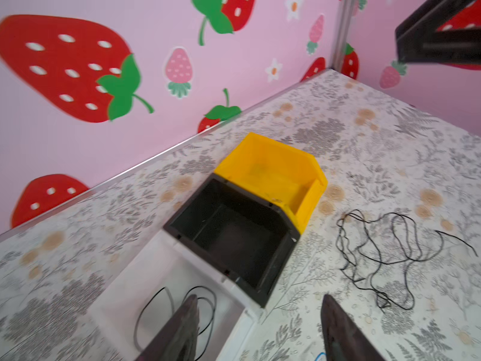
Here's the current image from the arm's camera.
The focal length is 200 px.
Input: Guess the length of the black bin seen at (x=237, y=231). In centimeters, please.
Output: 18.1 centimeters
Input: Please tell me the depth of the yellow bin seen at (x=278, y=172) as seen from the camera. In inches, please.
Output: 17.5 inches
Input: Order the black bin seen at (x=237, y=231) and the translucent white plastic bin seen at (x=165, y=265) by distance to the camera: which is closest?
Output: the translucent white plastic bin
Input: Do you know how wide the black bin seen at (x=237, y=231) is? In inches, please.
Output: 4.6 inches
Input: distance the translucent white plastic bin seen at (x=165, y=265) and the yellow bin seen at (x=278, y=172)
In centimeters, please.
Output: 27.1 centimeters
